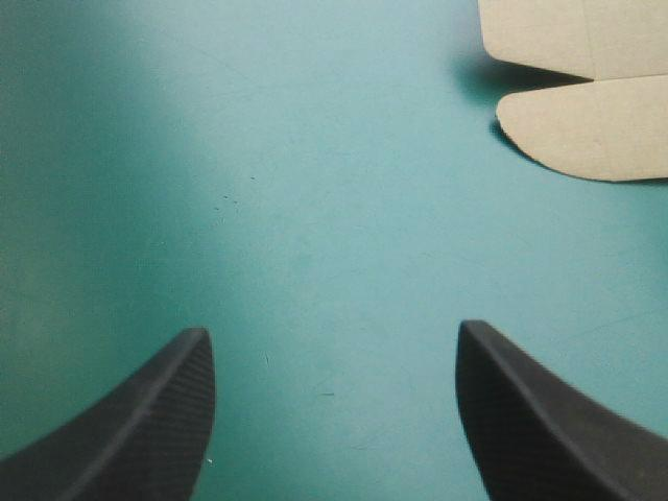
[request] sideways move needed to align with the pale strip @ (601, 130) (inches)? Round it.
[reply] 9 in to the right
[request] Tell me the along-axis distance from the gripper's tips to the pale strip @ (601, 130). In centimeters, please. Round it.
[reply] 33 cm
